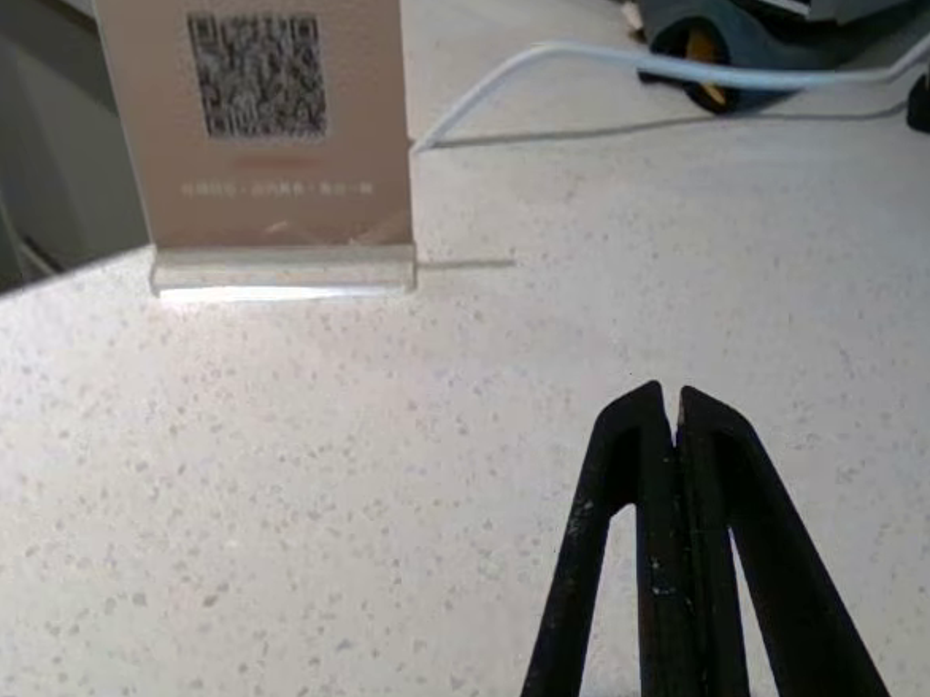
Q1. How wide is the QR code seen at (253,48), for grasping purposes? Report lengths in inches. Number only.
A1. 1.7

